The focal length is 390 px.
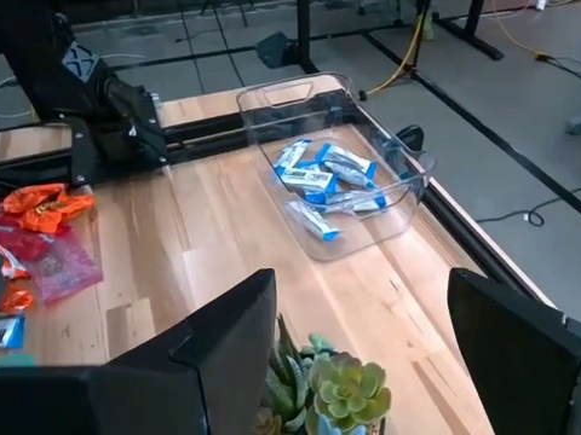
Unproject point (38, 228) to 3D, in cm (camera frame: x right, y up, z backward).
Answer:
(-29.7, -1.4, -49.4)

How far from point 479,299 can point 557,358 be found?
0.025 metres

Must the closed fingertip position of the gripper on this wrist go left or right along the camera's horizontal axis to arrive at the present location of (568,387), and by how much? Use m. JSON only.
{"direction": "right", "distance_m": 0.021}

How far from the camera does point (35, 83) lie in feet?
1.504

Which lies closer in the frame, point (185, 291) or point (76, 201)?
point (185, 291)

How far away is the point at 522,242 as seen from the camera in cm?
157.9

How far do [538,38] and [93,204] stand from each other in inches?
146.26

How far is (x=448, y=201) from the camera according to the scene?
1.668 feet

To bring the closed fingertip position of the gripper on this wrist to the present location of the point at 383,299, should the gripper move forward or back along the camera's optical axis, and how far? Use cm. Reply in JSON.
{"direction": "forward", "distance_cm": 32.1}

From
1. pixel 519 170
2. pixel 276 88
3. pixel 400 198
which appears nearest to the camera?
pixel 400 198

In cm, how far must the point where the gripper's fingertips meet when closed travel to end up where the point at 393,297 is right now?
34.2

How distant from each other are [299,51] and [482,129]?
131.8 cm

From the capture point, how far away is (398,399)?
0.354 m

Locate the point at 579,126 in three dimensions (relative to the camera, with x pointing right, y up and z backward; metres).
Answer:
(1.655, 0.526, -2.082)

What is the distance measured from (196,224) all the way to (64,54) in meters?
0.234

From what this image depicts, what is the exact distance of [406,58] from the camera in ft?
8.574

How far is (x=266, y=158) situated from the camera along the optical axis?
60.8 centimetres

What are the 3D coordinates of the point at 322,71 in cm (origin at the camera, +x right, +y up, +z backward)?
(22.4, 100.0, -267.9)

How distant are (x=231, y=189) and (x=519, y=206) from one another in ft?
5.373

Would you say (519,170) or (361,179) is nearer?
(361,179)

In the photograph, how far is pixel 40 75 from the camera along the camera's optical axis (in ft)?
1.484

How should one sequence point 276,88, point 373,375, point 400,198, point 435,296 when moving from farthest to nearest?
point 276,88 → point 400,198 → point 435,296 → point 373,375

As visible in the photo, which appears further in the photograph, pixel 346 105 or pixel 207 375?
pixel 346 105

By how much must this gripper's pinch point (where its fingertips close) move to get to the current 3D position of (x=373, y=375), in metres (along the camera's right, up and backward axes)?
(0.042, -0.102, -0.187)

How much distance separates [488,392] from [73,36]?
0.533m

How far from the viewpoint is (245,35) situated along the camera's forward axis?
10.392 ft

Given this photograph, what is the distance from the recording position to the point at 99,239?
1.658ft
